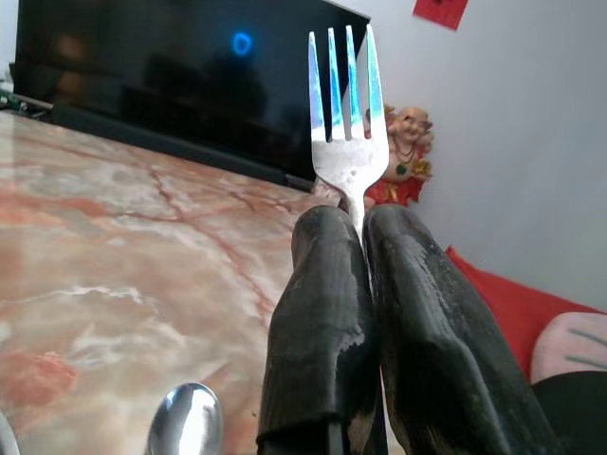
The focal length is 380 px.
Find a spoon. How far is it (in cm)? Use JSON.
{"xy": [186, 427], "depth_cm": 21.5}
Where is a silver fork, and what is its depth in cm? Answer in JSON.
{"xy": [351, 165], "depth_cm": 11.2}
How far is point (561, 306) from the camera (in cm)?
93.4
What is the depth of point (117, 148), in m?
0.756
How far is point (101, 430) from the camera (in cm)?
22.0
